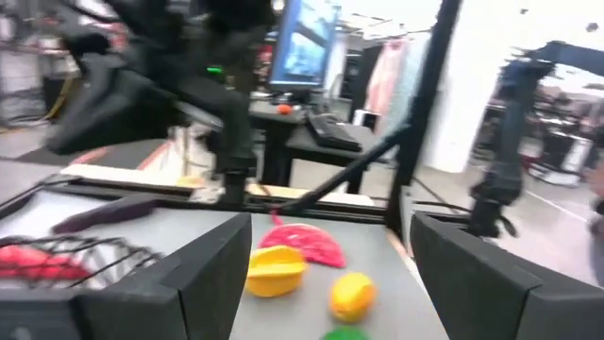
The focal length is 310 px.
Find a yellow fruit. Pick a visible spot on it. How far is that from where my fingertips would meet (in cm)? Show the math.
Where the fingertips would meet: at (333, 226), depth ≈ 11.0 cm
Yellow fruit: at (277, 263), depth ≈ 44.2 cm
Forward = object depth - fingertip depth = 44.2 - 11.0 = 33.2 cm
Right of the fingertips ≈ -4.9 cm
Down from the fingertips ≈ 11.1 cm
Distance = √(forward² + right² + down²) = √(33.2² + (-4.9)² + 11.1²) = 35.3 cm
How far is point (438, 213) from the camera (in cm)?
77.5
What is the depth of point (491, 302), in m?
0.067
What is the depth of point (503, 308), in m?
0.063
